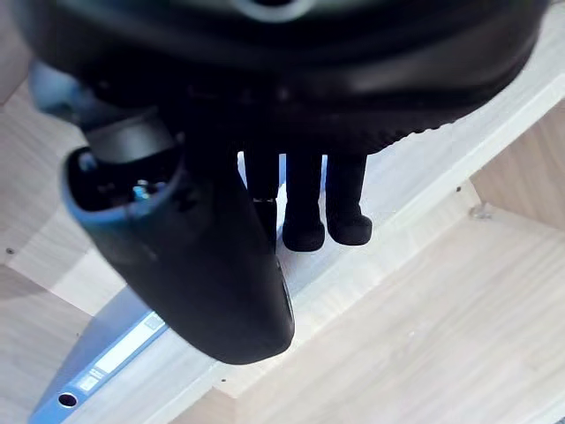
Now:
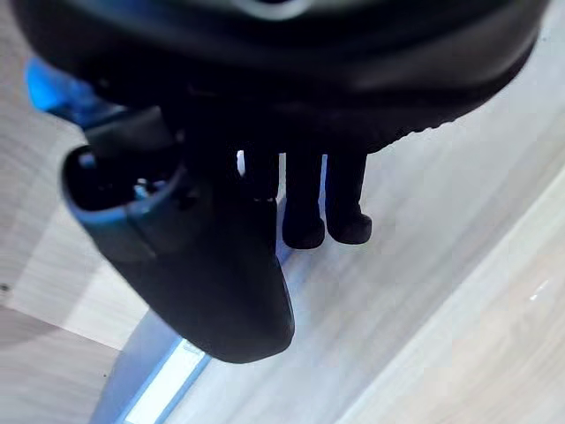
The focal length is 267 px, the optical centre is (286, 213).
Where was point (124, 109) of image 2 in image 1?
on the gripper
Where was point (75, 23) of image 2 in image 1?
on the gripper
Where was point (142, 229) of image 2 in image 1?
on the gripper
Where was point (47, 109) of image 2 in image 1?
on the gripper
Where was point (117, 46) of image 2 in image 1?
on the gripper
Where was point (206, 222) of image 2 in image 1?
on the gripper
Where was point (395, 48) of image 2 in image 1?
on the gripper
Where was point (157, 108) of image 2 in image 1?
on the gripper
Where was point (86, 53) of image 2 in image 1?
on the gripper
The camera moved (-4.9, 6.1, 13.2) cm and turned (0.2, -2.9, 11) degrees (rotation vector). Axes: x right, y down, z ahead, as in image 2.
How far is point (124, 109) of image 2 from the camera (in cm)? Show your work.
Match in image 1: it moves with the camera, so can't triangulate
Depth ≈ 4.6 cm
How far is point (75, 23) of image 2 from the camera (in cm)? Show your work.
Match in image 1: it moves with the camera, so can't triangulate
Depth ≈ 3.8 cm
